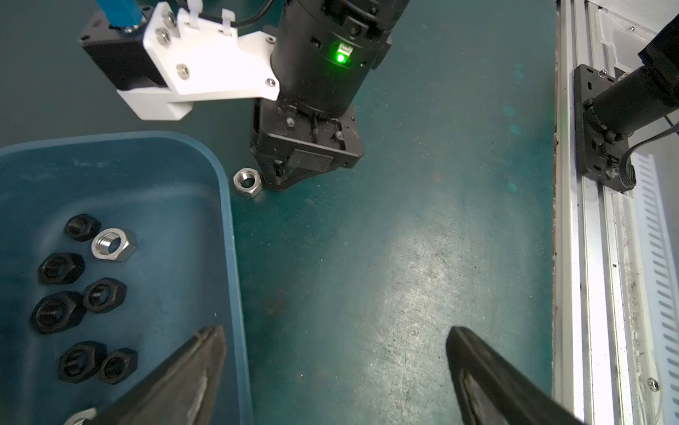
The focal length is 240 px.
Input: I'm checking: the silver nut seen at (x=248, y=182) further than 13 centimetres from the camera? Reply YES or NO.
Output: YES
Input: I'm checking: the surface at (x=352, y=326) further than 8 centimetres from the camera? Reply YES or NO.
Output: YES
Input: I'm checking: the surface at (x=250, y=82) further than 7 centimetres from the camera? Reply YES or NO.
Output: YES
